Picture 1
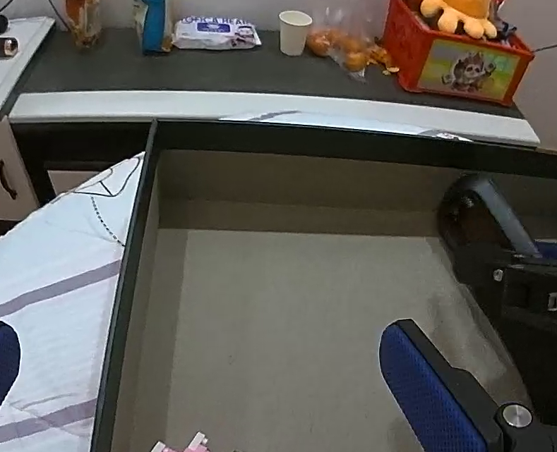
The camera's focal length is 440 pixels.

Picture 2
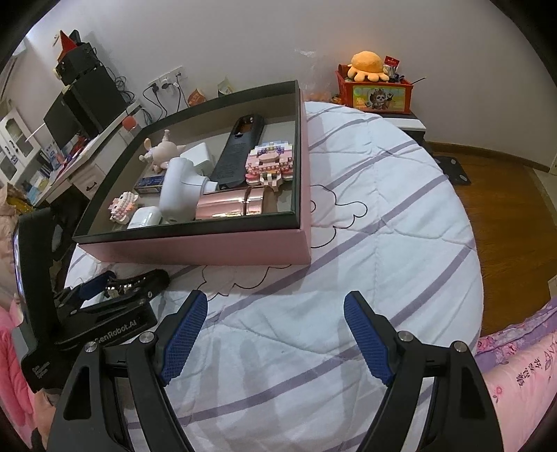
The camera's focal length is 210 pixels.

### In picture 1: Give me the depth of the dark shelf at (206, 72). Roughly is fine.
84 cm.

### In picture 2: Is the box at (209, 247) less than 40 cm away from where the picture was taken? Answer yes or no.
Yes.

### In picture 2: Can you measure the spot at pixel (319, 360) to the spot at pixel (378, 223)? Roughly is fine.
11 cm.

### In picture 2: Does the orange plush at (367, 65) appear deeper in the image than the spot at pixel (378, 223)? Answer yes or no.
Yes.

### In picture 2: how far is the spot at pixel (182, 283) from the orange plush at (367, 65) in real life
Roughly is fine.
100 cm.

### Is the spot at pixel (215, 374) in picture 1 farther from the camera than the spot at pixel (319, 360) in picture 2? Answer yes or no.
Yes.

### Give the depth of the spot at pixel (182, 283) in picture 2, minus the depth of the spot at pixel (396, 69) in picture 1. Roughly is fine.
-77 cm.

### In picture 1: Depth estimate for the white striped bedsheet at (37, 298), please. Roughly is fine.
19 cm.

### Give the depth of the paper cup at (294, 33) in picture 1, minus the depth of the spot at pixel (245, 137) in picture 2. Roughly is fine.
66 cm.

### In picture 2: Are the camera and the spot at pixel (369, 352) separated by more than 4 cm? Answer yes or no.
Yes.

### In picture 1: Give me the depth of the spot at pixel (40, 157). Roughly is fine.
79 cm.

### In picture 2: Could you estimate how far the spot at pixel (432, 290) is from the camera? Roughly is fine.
12 cm.

